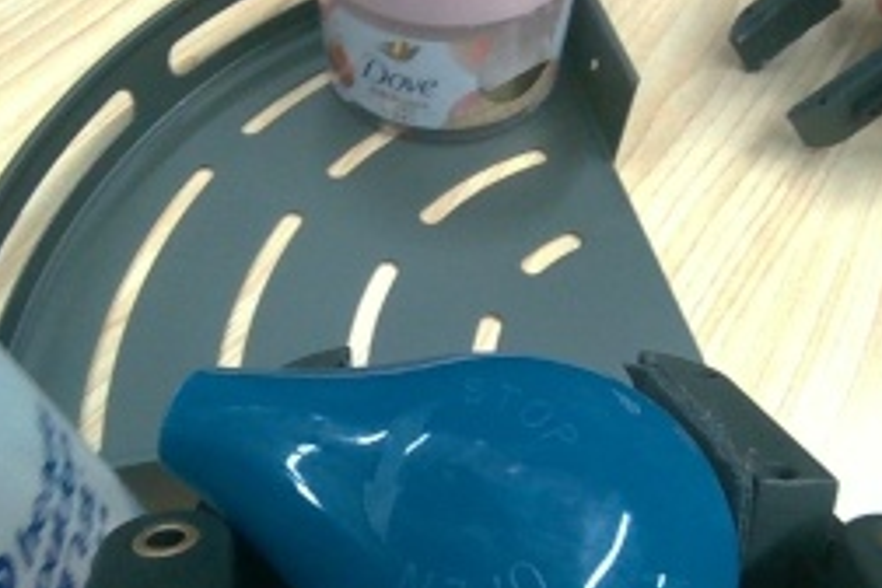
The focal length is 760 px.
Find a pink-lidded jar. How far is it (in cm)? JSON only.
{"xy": [442, 33], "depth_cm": 24.3}
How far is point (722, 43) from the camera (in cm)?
31.8
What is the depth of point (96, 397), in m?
0.236
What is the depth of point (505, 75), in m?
0.265
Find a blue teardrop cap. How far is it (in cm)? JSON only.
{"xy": [477, 502], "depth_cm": 7.0}
